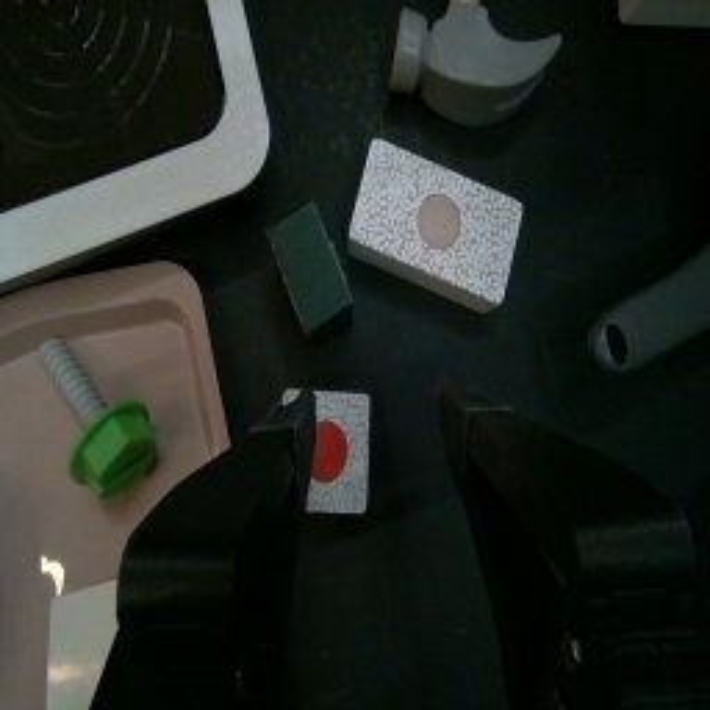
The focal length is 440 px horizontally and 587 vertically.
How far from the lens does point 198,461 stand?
188mm

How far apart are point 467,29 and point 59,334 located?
0.663ft

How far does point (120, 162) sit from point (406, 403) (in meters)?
0.14

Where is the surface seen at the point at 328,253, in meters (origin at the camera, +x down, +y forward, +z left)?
(-0.029, 0.168, 0.011)

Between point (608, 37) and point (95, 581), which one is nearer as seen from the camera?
point (95, 581)

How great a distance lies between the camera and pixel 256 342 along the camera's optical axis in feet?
0.64

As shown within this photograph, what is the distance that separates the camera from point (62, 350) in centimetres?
18.3

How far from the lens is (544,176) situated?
0.686ft

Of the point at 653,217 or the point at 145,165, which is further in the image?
the point at 653,217

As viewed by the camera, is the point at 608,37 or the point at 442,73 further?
the point at 608,37

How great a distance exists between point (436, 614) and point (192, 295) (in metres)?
0.15

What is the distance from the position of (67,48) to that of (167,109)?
4.5 centimetres

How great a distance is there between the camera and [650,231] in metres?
0.21

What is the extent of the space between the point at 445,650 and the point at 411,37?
197 mm

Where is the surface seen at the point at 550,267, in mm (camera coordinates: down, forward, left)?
(-30, 205, -91)

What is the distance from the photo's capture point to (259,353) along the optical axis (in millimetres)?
194

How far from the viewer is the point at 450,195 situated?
0.18m

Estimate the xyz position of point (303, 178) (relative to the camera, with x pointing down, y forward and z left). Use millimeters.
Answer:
(-61, 203, 25)

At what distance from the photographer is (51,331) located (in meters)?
0.19

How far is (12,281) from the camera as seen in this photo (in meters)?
0.17

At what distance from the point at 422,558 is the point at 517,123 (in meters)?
0.16
